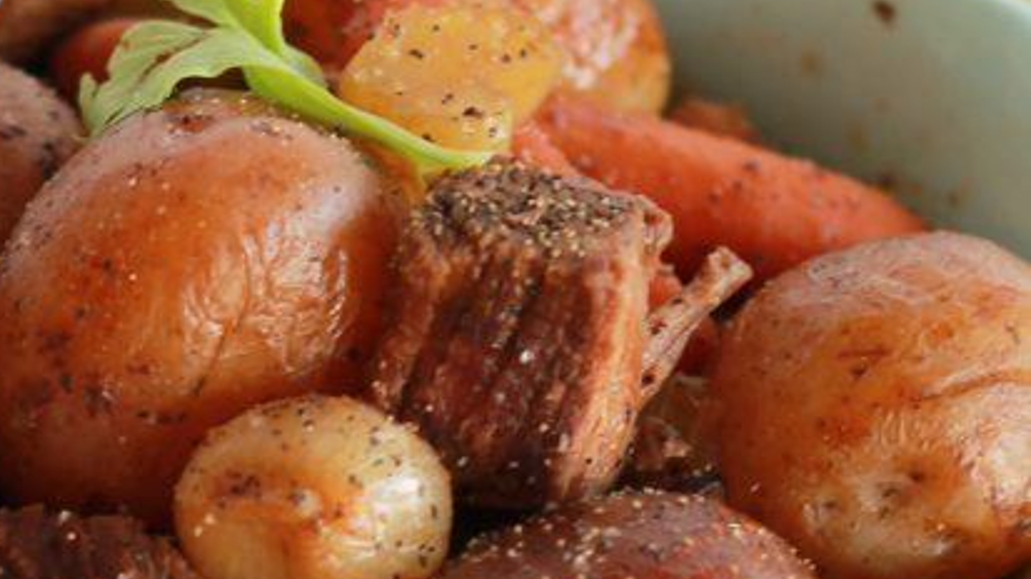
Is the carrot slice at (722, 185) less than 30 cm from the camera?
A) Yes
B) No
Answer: B)
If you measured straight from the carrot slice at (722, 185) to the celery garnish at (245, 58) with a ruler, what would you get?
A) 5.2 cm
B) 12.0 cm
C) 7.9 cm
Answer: C)
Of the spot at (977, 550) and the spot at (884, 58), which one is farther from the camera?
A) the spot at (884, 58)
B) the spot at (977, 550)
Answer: A)
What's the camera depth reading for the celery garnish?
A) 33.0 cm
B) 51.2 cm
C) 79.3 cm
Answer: B)
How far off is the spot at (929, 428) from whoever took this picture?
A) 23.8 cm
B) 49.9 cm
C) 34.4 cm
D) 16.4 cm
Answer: B)
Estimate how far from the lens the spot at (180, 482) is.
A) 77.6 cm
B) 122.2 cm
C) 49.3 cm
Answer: C)
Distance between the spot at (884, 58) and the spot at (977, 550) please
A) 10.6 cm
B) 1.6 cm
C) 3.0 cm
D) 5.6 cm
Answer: A)
